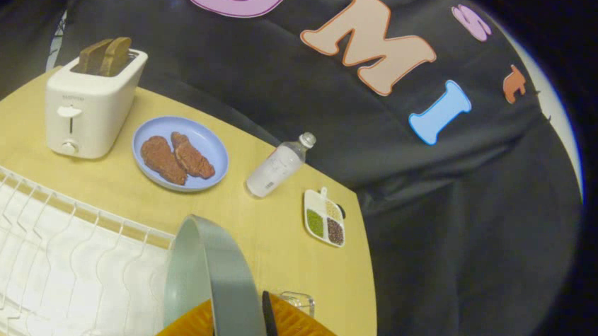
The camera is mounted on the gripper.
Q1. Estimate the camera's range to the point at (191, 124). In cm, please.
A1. approximately 49.4 cm

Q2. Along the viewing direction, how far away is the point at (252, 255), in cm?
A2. approximately 40.1 cm

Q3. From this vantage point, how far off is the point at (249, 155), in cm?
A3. approximately 60.2 cm

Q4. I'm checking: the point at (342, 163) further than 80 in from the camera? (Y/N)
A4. N

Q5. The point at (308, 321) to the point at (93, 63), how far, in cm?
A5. approximately 44.2 cm

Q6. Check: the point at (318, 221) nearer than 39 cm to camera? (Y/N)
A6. N

